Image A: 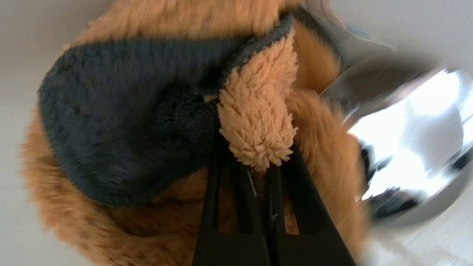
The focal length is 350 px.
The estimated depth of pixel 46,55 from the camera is 152 millimetres.
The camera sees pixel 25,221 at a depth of 157 millimetres.
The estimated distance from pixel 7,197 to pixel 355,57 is 166 millimetres.
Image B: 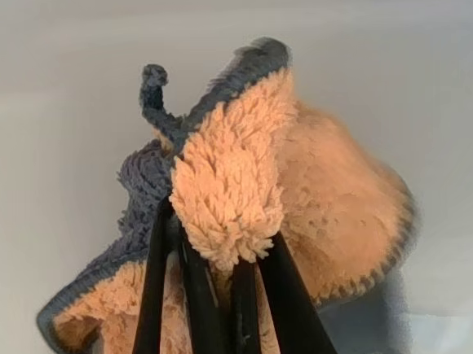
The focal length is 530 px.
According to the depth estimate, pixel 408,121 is 270 millimetres from the camera.
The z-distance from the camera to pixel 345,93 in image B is 276 millimetres.
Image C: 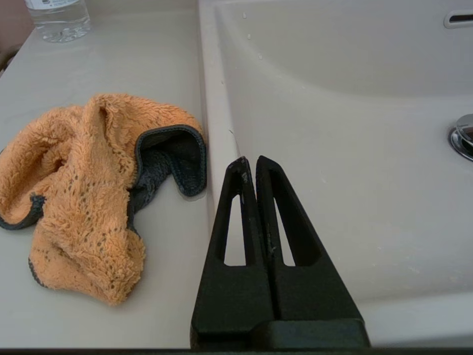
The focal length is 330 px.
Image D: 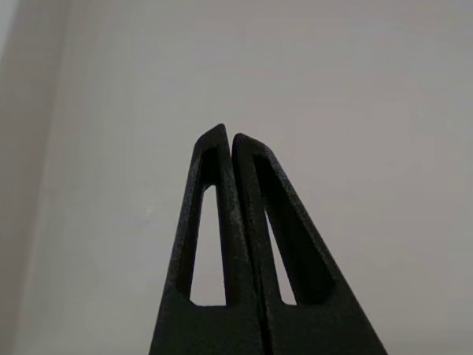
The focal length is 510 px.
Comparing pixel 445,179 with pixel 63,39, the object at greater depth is pixel 63,39.
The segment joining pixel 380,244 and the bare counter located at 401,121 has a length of 79 millimetres.
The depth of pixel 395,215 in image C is 281 millimetres.
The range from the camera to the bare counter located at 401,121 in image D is 274 millimetres.
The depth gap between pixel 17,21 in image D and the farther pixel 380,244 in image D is 34 millimetres.
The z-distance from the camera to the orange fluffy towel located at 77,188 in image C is 178 millimetres.
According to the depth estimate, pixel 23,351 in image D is 194 millimetres from the camera.
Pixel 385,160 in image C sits 334 millimetres from the camera.
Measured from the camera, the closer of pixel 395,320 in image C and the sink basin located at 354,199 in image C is pixel 395,320 in image C.
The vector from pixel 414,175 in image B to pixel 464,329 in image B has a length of 110 millimetres.
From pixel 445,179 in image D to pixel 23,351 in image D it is 204 millimetres.
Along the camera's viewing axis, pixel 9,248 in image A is 157 millimetres out.
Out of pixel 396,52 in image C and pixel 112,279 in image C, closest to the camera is pixel 112,279 in image C.
